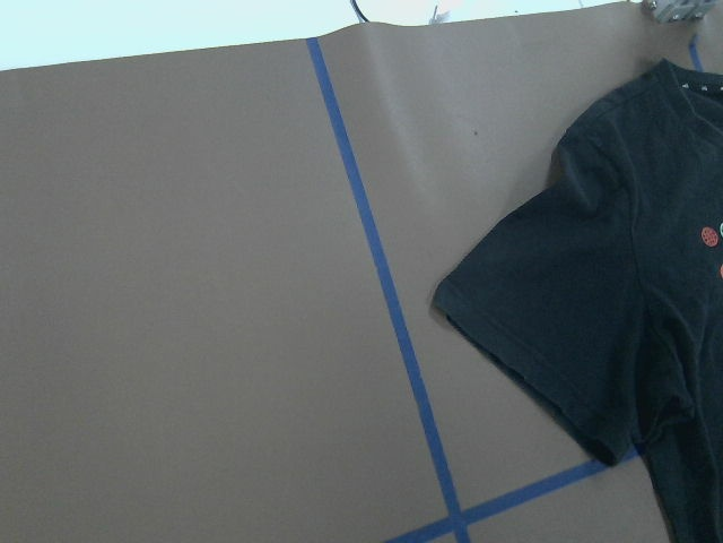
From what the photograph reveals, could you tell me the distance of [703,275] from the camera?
1.513ft

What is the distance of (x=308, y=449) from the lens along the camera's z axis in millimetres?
361

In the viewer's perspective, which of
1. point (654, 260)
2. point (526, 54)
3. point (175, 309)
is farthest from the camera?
point (526, 54)

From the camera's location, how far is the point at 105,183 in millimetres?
386

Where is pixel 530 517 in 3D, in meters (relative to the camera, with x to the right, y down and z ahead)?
(0.121, 0.175, 0.378)

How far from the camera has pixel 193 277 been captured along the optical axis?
37.9 cm

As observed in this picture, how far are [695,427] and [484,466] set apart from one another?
7.11 inches

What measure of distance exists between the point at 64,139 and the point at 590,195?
429 mm

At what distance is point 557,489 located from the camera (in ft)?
1.272

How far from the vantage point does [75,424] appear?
33.7 centimetres

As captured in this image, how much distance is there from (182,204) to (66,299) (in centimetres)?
10.3

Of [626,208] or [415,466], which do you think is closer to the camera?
[415,466]

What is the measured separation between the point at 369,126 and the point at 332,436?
25.2 centimetres

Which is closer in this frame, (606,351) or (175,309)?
(175,309)

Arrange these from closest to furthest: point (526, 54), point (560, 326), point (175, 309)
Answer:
point (175, 309) < point (560, 326) < point (526, 54)

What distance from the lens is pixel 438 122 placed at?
46.1cm

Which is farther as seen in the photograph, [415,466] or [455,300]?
[455,300]

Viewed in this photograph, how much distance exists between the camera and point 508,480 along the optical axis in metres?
0.383

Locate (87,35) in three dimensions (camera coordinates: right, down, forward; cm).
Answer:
(-24.8, -21.5, 47.2)

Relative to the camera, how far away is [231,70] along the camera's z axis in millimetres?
434

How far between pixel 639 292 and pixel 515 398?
0.496ft

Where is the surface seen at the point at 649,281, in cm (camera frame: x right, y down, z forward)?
(24.5, 0.6, 44.8)

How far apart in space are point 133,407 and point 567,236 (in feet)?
1.189
